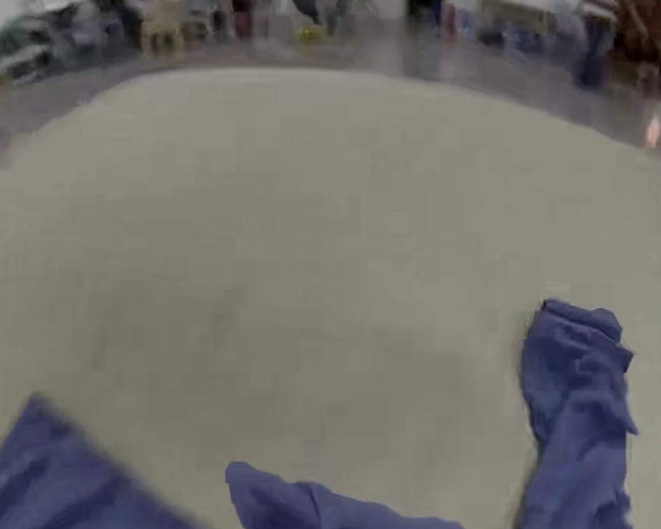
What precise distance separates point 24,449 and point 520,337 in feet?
1.572

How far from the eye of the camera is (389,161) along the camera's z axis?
642 mm

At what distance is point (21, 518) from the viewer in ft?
0.669

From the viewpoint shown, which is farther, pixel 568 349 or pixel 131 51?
pixel 131 51

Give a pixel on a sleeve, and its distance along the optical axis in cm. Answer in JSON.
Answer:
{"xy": [582, 450], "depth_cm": 25.8}

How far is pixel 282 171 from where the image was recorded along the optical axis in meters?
0.609

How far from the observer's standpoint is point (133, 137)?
2.667 feet

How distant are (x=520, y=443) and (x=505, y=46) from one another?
19.798 ft

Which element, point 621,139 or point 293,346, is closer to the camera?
point 293,346

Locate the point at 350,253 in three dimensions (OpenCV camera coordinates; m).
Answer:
(0.022, -0.013, 0.445)

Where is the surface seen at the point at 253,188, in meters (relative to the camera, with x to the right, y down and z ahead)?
(-0.109, -0.113, 0.568)

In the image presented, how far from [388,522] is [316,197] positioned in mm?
419

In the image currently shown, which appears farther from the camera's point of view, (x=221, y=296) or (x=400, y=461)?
(x=221, y=296)

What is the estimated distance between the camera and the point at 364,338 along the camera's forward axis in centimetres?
35.0

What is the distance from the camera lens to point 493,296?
39.5cm

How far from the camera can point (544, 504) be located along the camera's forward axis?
0.225 m

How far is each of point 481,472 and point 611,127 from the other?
409.7 centimetres

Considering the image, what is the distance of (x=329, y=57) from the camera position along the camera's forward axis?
13.403ft
